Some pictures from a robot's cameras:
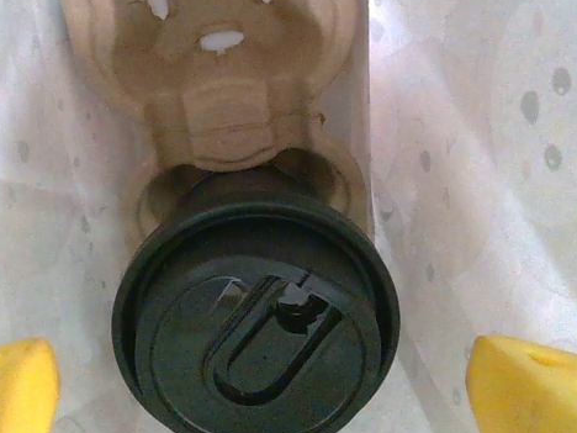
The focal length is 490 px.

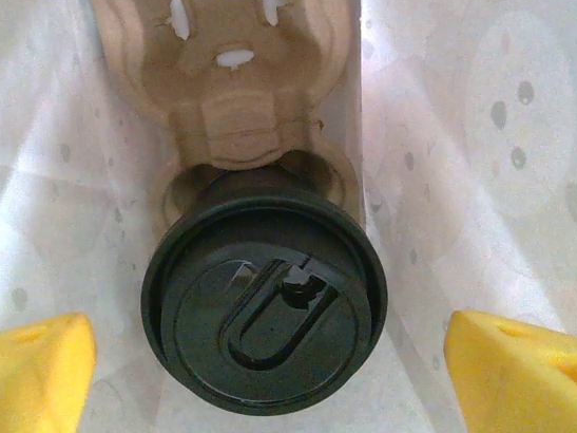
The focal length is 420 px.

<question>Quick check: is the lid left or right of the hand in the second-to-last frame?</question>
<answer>left</answer>
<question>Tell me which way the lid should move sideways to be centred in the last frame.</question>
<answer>right</answer>
